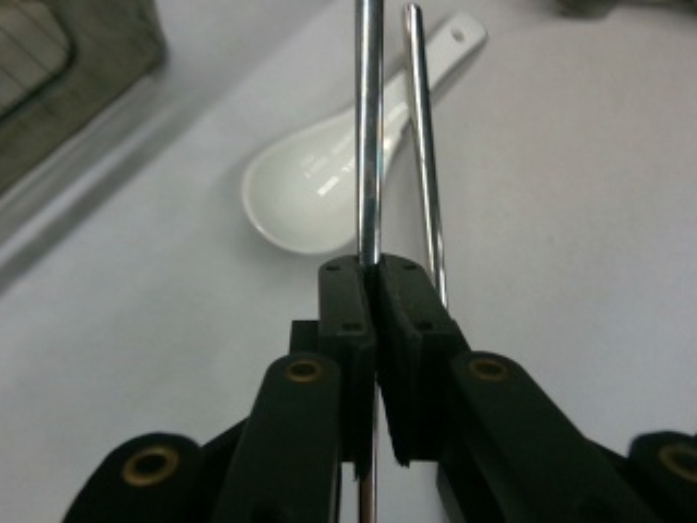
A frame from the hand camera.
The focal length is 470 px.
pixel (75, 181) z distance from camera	16.3 centimetres
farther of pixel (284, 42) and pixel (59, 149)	pixel (284, 42)
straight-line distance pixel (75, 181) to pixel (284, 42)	9.6 centimetres
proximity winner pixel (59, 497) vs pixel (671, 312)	pixel (59, 497)
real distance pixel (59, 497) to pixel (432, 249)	14.9 centimetres
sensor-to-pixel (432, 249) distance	17.9 centimetres
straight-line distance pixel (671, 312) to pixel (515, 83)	11.2 centimetres
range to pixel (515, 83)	20.2 centimetres
